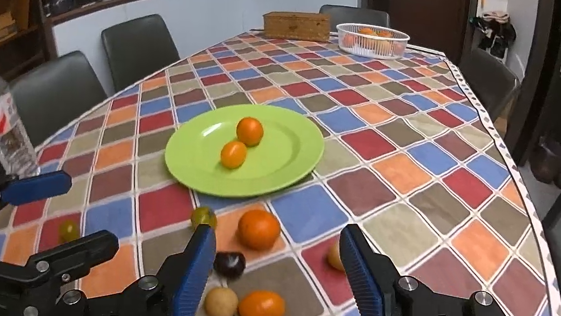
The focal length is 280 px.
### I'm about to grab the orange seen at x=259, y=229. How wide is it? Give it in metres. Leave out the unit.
0.039

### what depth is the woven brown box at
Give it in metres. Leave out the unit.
0.982

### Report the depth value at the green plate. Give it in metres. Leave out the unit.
0.381

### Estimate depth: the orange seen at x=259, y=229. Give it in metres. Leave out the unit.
0.242

